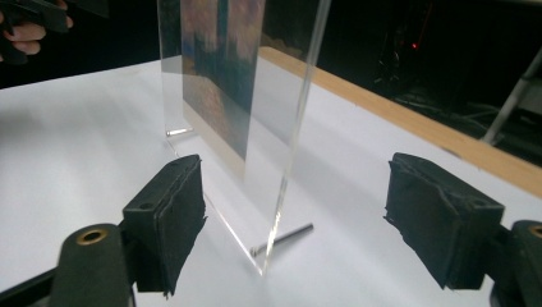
Prompt: I'd like the distance from the camera to the spot at (477,243).
[1] 65 millimeters
[2] 41 millimeters
[3] 102 millimeters
Response: 1

Prompt: Can you measure the spot at (405,64) to the spot at (157,227)?
[1] 4359 millimeters
[2] 8749 millimeters
[3] 2172 millimeters
[4] 1083 millimeters
Response: 3

Prompt: Can you tell if the spot at (159,278) is more than 36 millimeters away from the camera?
[1] Yes
[2] No
Response: 1

Prompt: How far from the spot at (477,243) is the spot at (480,87)?
[1] 2122 millimeters
[2] 1475 millimeters
[3] 713 millimeters
[4] 1025 millimeters
Response: 1

Prompt: How far does the spot at (38,30) lie from the point of view of this shot?
[1] 209 millimeters
[2] 134 millimeters
[3] 325 millimeters
Response: 3

Prompt: I need the actual distance from the spot at (159,278) to the spot at (363,45), not the on-screen one.
[1] 3709 millimeters
[2] 1858 millimeters
Response: 2

Prompt: From the camera's point of view, which is nearer: the spot at (480,87) or the spot at (157,227)?
[1] the spot at (157,227)
[2] the spot at (480,87)
Response: 1

